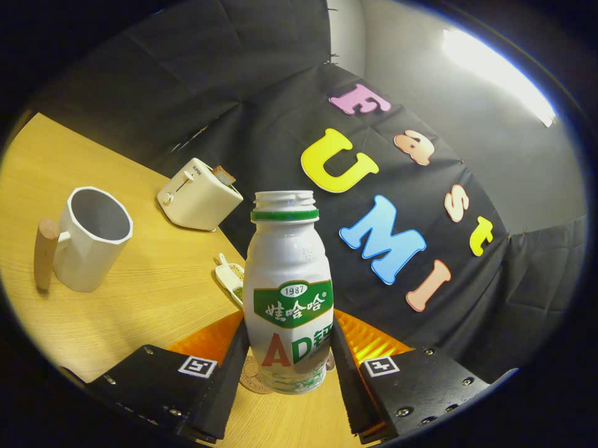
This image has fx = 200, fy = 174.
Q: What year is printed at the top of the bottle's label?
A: 1987
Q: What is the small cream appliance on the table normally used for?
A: Toasting bread
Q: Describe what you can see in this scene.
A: A gripper with black jaws is at a white plastic bottle with a green and white label, above a light wooden table. A white mug with a wooden handle and a small cream toaster are on the table. Behind them, colourful letters are attached to a black cloth backdrop.
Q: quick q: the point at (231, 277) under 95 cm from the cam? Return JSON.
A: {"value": true}
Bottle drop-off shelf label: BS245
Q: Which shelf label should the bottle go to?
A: BS245
